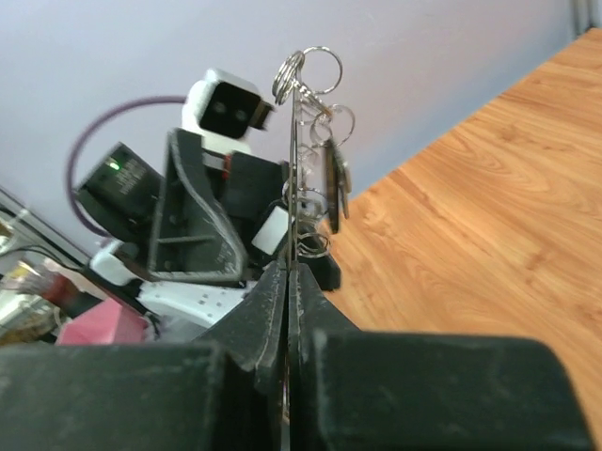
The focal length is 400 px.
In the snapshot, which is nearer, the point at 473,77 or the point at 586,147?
the point at 586,147

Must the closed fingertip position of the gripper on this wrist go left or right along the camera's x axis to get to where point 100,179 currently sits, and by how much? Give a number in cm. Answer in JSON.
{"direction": "left", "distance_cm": 14.8}

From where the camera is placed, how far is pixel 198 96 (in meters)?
0.300

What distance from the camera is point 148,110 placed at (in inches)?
24.87

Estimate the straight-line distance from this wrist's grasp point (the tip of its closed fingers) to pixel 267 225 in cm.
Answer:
15.7

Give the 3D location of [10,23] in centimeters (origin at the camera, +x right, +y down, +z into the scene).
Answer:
(-39.0, -27.2, 52.1)

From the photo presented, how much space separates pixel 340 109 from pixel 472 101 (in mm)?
287

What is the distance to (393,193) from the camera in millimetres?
728

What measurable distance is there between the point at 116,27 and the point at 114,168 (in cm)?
36.1

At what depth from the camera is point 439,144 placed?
0.753 metres

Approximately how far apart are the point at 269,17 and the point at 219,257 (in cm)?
53.1

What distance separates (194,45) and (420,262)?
0.473 m

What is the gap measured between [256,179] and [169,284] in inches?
12.65

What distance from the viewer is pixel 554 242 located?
0.518 m

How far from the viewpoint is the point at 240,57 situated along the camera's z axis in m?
0.636

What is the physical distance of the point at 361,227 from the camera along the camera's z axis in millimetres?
712

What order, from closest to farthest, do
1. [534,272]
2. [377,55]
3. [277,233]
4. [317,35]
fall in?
1. [277,233]
2. [534,272]
3. [317,35]
4. [377,55]

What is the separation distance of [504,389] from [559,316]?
0.514 metres

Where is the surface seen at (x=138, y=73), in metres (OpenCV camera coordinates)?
(-0.247, -0.231, 0.602)

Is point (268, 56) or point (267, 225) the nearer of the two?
point (267, 225)

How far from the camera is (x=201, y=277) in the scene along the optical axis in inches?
8.79

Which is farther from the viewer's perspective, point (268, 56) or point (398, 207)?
point (398, 207)

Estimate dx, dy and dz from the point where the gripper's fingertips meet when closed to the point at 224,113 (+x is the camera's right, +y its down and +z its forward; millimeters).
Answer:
(-47, -102, 154)

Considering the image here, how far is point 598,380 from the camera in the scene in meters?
0.402

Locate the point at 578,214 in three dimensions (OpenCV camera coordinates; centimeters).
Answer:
(35.5, -1.4, 52.5)

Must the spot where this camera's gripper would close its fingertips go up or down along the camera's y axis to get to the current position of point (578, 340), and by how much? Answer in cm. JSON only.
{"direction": "down", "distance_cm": 10.5}

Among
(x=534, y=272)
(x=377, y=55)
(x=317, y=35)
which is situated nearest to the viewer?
(x=534, y=272)
